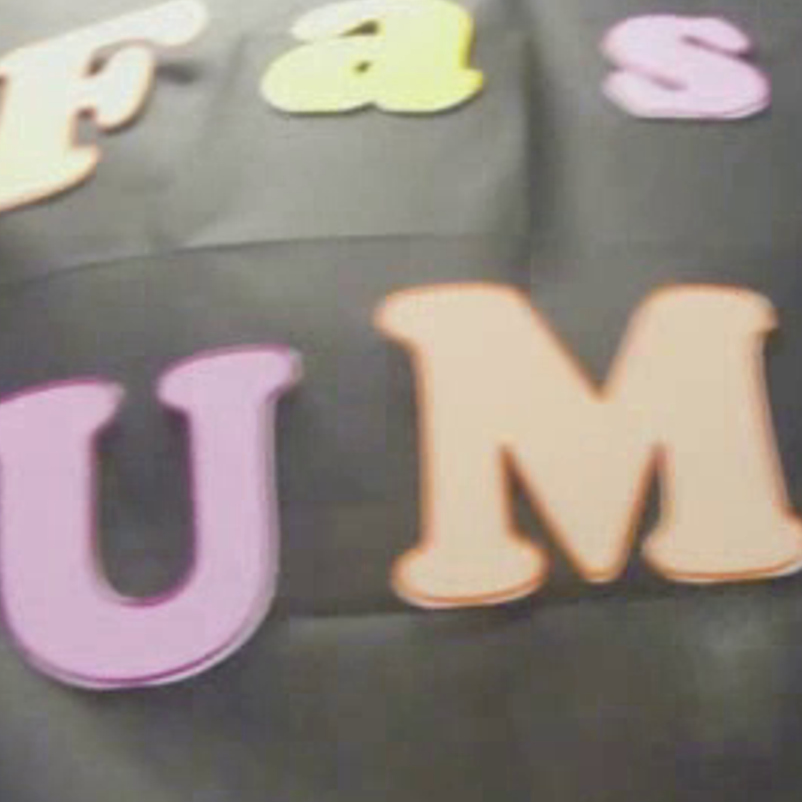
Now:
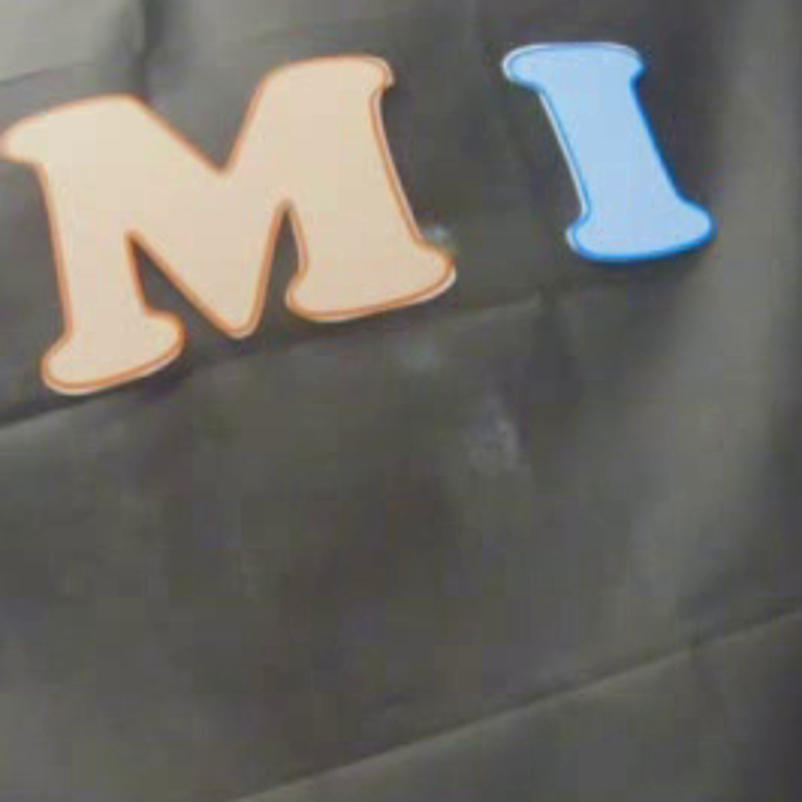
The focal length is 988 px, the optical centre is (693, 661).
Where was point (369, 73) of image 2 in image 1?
[749, 313]
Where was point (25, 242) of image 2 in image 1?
[393, 427]
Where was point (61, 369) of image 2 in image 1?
[415, 577]
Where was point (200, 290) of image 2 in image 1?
[565, 524]
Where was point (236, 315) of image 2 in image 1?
[598, 558]
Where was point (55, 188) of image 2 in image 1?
[431, 377]
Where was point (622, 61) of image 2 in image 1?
out of view
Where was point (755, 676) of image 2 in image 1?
out of view
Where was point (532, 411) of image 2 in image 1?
out of view
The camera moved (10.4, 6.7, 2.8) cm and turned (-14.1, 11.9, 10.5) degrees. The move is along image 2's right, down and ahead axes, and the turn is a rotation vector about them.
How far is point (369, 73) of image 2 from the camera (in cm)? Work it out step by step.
Match in image 1: (749, 313)
Lens distortion: too large to triangulate
Depth by eye ≈ 78.3 cm
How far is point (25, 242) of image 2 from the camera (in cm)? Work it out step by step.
Match in image 1: (393, 427)
Lens distortion: too large to triangulate
Depth by eye ≈ 66.2 cm
